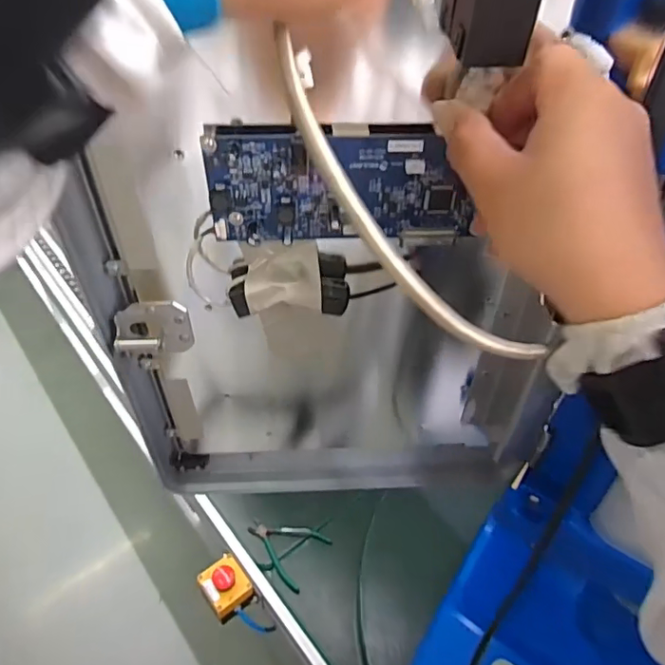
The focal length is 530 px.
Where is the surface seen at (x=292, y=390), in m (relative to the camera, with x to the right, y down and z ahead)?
(-0.059, 0.085, 0.779)

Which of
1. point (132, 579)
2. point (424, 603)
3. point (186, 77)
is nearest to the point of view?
point (186, 77)

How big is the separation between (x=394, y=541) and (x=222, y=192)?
0.802m

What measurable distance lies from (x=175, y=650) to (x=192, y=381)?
35.89 inches

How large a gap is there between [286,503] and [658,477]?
835mm

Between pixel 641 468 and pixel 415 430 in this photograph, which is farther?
pixel 415 430

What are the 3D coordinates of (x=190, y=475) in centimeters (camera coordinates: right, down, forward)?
(-14.2, 14.3, 53.2)

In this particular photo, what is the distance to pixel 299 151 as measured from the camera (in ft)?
0.940

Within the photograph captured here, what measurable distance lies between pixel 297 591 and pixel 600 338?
830mm

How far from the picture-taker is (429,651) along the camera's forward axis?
74.7 centimetres

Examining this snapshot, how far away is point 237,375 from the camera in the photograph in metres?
0.779

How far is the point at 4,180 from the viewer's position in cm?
13.2

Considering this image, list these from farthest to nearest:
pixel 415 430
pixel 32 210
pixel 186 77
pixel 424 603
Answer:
1. pixel 415 430
2. pixel 424 603
3. pixel 186 77
4. pixel 32 210

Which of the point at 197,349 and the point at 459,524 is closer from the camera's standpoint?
the point at 197,349

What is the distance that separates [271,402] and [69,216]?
50.5cm

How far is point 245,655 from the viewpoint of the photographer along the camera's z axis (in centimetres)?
128.4

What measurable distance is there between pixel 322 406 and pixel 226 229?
1.713ft

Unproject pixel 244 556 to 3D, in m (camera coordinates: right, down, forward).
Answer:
(-0.155, 0.394, 0.939)

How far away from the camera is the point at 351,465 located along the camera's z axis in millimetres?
547

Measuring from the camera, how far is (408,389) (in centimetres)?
103.5

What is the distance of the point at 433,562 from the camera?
3.016ft

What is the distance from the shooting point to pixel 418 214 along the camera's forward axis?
0.327m

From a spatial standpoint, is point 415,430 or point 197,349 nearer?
point 197,349
